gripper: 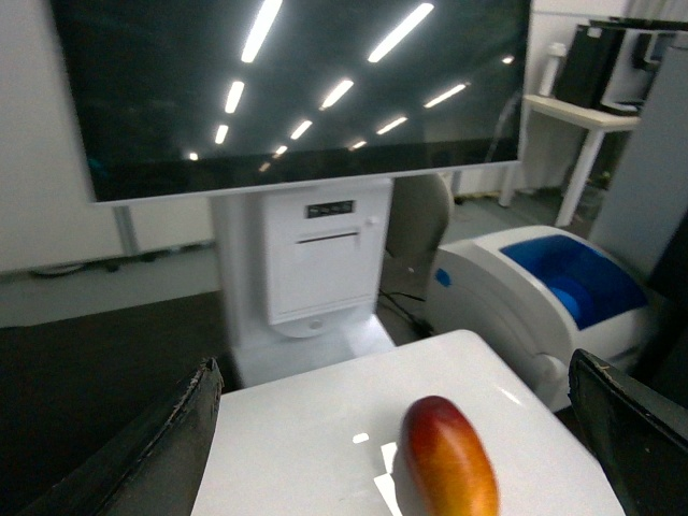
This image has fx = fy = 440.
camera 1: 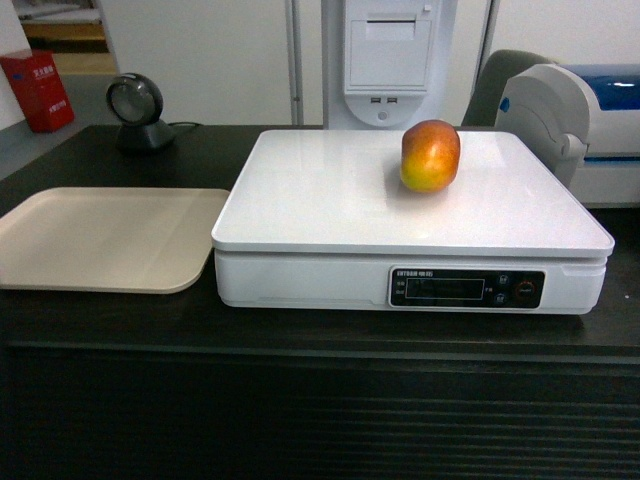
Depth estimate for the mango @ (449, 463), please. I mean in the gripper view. Approximately 31.1 cm.
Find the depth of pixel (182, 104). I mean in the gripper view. Approximately 28.6 cm.
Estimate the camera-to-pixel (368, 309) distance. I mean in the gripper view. Approximately 52.3 cm.
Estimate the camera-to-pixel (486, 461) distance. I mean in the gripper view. Approximately 31.9 cm.
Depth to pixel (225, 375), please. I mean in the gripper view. Approximately 47.3 cm.
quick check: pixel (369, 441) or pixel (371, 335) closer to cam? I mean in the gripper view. Pixel (369, 441).
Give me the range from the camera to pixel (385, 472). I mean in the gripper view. Approximately 36.1 cm.
